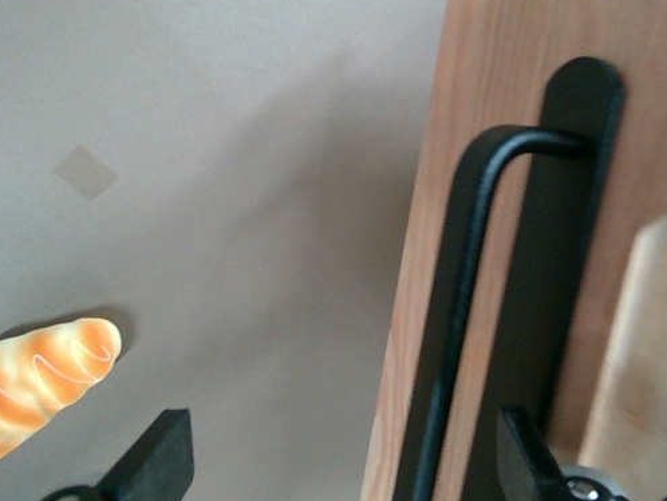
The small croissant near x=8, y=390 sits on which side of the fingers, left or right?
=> left
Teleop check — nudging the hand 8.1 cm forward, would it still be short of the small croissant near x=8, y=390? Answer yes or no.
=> Yes.
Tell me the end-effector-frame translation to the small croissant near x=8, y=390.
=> Left by 21.9 cm, down by 7.7 cm and forward by 14.9 cm.
